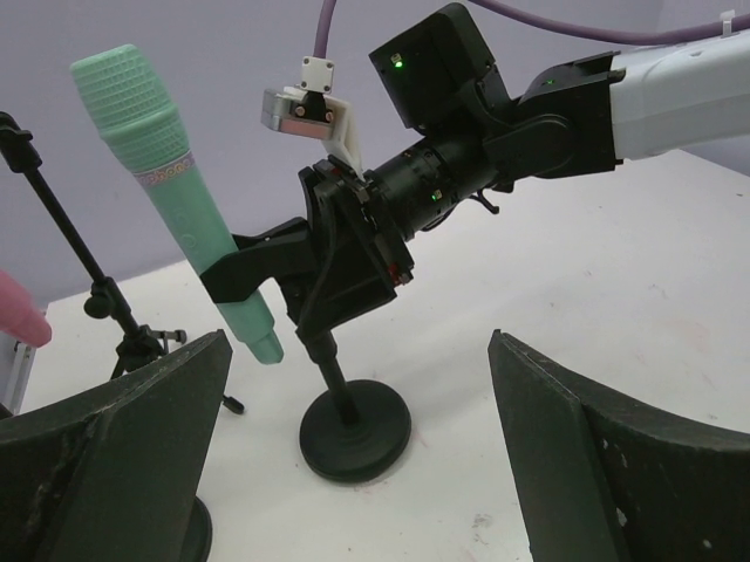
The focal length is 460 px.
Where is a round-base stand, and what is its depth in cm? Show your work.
Location: (353, 453)
Edges: (300, 432), (410, 432)
Apparent span = 410 − 300 = 110 px
Actual span ≈ 10.7 cm
Distance = focal length × actual span ÷ apparent span = 460 × 10.7 ÷ 110 = 44.7 cm
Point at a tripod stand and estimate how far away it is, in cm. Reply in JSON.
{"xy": [142, 345], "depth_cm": 45.4}
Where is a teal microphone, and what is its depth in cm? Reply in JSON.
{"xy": [131, 108], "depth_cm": 24.7}
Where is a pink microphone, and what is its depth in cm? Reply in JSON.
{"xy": [21, 321], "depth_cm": 28.8}
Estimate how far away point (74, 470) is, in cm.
7.3
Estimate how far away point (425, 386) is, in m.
0.491
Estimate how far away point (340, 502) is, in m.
0.403
